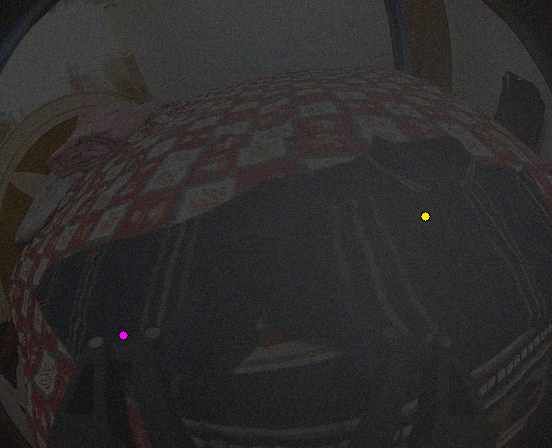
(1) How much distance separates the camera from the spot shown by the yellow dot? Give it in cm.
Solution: approx. 14.3 cm
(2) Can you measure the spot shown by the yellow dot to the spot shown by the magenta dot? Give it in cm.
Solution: approx. 28.5 cm
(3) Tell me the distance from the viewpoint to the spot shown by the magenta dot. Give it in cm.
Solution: approx. 14.1 cm
